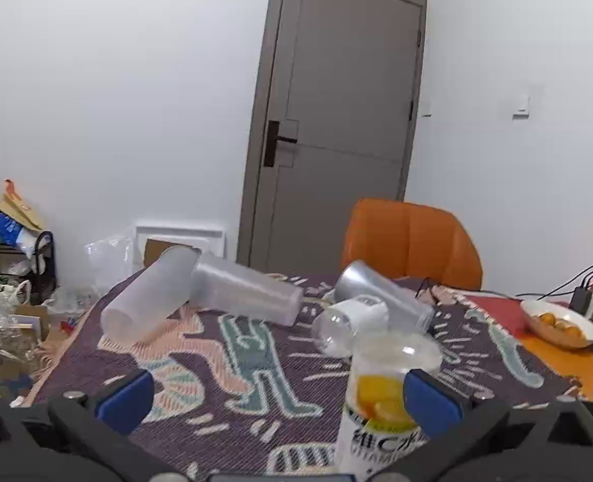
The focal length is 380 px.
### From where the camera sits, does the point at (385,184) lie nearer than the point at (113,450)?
no

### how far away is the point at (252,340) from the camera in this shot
17.7in

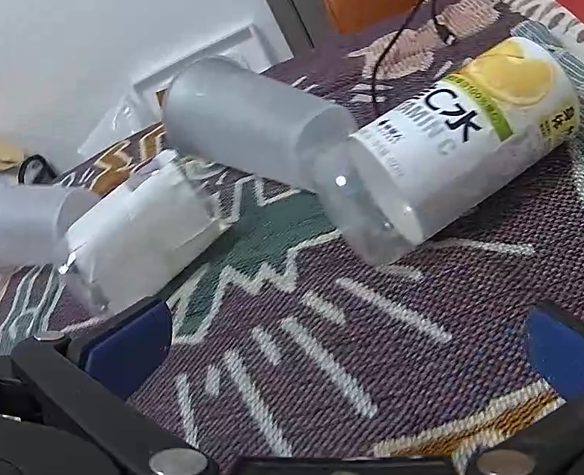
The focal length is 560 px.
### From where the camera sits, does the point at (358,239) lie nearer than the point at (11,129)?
yes

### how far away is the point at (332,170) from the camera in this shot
9.7in

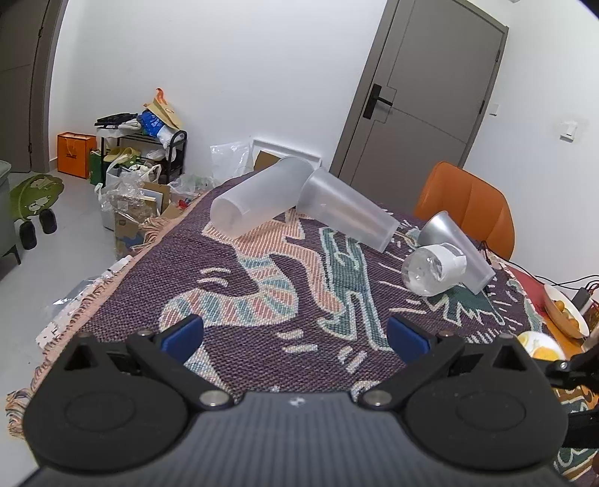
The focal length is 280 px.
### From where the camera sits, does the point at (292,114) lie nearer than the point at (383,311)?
no

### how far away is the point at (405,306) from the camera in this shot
12.5in

